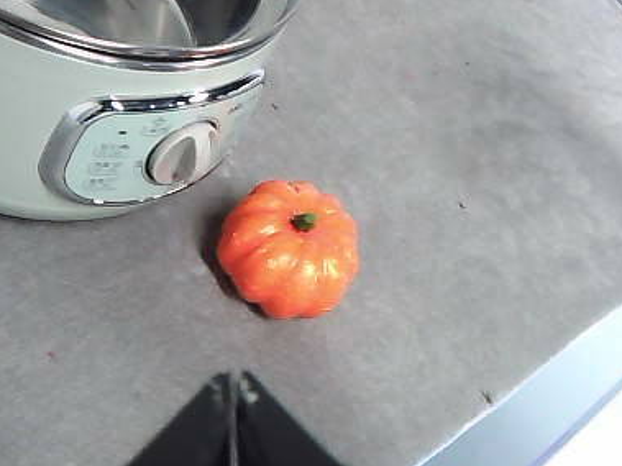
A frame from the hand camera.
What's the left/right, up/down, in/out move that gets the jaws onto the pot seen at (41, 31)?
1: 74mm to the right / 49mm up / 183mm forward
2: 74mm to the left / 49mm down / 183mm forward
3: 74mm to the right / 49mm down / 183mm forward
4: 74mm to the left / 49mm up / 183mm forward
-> 4
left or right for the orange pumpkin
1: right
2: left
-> 1
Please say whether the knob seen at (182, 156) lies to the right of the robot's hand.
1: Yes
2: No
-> 2
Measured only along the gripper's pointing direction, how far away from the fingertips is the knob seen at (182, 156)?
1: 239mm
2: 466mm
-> 1
